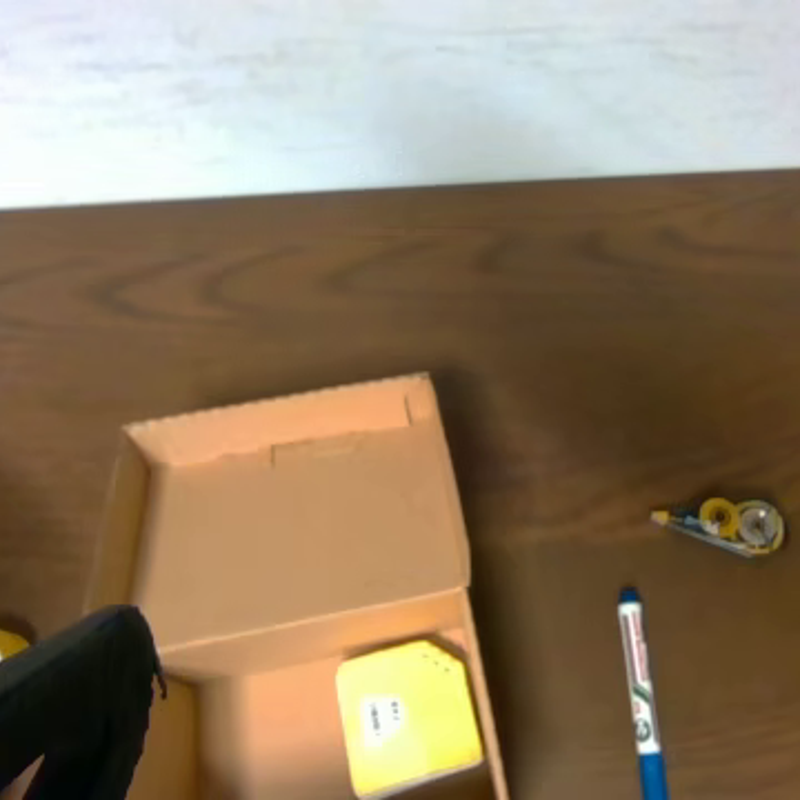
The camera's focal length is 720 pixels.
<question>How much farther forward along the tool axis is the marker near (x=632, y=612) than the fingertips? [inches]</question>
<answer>~12.2 inches</answer>
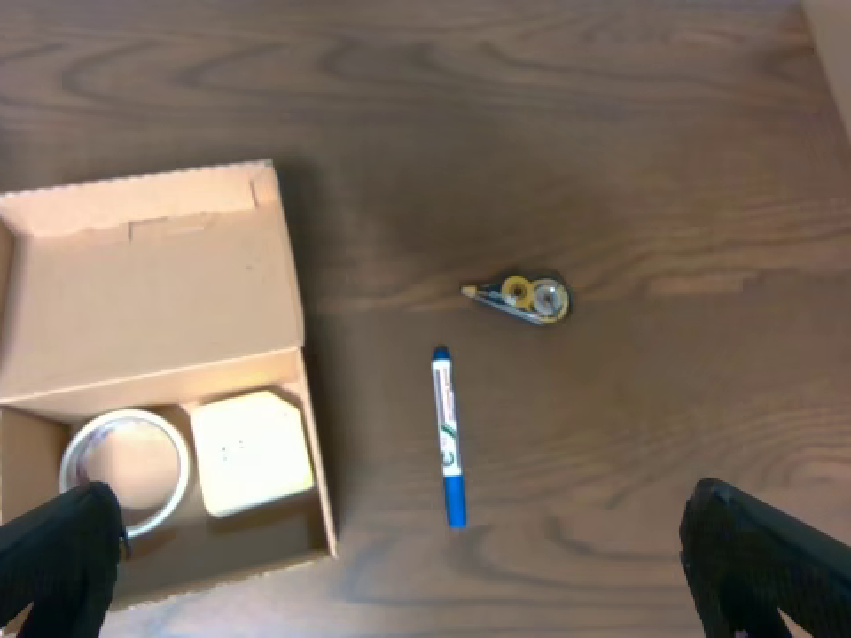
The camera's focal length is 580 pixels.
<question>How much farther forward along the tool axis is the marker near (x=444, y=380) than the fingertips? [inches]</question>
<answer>~13.2 inches</answer>
